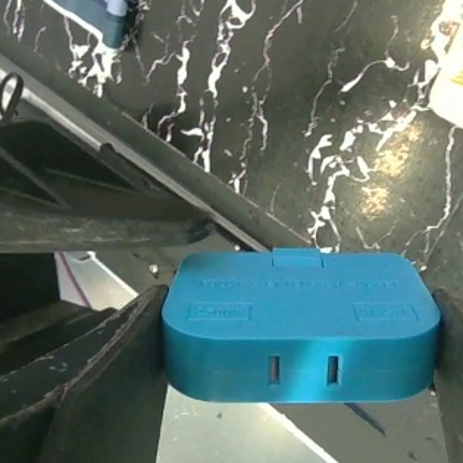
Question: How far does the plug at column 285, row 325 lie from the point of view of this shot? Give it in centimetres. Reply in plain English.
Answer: The range from the camera to the plug at column 285, row 325 is 12.3 cm.

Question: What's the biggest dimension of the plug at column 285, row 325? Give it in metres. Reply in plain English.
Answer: A ruler laid along the plug at column 285, row 325 would read about 0.059 m.

